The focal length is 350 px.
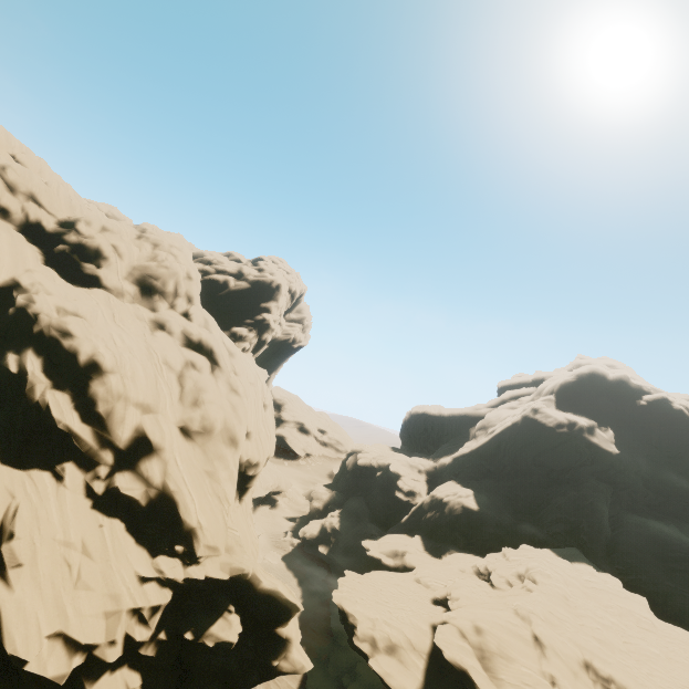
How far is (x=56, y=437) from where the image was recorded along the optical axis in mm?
19789

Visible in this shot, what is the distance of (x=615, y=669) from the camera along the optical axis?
88.2 feet

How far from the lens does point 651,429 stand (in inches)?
2407

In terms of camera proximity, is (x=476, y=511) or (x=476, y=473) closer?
(x=476, y=511)

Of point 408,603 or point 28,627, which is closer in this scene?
point 28,627

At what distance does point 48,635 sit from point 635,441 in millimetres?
75478

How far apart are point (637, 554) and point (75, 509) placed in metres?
62.1

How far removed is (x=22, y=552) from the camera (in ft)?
51.4

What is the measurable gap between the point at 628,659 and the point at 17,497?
44292 millimetres

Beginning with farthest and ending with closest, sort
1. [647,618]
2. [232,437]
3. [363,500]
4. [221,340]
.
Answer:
1. [363,500]
2. [647,618]
3. [221,340]
4. [232,437]

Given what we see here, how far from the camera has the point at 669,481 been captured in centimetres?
5424

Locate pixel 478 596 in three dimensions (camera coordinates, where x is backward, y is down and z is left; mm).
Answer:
(-34251, 24257, -12837)

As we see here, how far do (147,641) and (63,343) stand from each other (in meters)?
17.5

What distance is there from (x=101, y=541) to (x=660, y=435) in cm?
7952

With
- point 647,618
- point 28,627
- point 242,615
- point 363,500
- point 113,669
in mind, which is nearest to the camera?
point 28,627

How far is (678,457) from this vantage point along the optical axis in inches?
2302

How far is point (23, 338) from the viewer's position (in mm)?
22167

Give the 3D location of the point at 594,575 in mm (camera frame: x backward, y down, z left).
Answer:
(-40331, 26116, -28191)

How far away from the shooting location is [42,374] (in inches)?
812

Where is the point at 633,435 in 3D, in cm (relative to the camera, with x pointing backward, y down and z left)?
(-6031, 1534, -4873)

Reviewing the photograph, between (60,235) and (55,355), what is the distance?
1390 cm

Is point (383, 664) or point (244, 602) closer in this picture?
point (244, 602)

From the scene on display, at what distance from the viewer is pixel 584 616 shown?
32.0m
